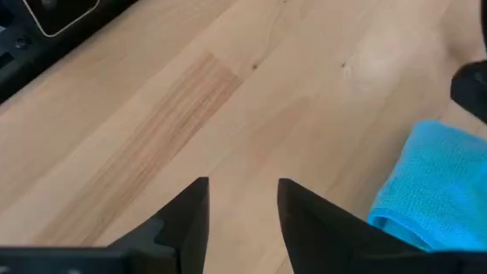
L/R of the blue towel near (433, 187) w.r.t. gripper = right
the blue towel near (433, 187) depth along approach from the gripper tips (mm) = 60
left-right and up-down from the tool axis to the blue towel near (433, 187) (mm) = right by 124 / down by 26
